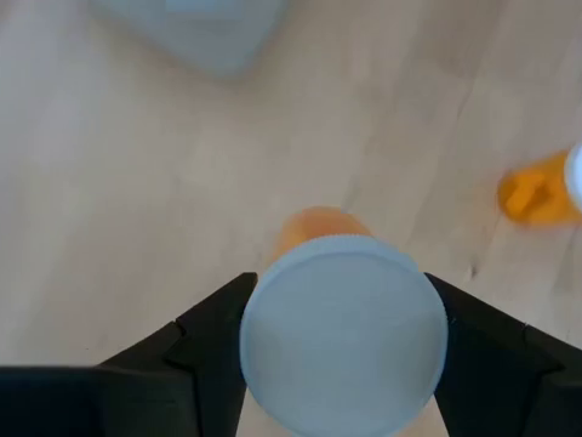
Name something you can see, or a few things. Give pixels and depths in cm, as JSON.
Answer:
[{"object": "white cap", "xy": [283, 305], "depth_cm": 8.3}, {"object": "pill bottle", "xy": [343, 334], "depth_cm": 8.4}]

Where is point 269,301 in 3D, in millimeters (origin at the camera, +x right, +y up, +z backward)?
(-4, -17, -82)

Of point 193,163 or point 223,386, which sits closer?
point 223,386

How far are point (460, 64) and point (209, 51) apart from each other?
16.3cm

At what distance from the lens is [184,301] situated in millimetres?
225

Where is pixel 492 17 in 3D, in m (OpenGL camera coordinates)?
(0.136, 0.135, -0.264)

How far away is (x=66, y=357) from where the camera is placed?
0.215 meters

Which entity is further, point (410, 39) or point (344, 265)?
point (410, 39)

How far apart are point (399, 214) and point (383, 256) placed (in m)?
0.168

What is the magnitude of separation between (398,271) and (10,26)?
0.905ft

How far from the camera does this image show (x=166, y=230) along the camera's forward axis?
9.01 inches

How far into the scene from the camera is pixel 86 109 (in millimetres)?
233

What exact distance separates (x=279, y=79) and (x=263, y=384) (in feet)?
0.670

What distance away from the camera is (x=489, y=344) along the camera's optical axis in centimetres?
6.8

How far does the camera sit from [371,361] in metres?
0.085

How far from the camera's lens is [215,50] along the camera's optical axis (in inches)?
9.60

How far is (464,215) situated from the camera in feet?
0.812

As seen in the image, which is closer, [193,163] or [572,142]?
[193,163]
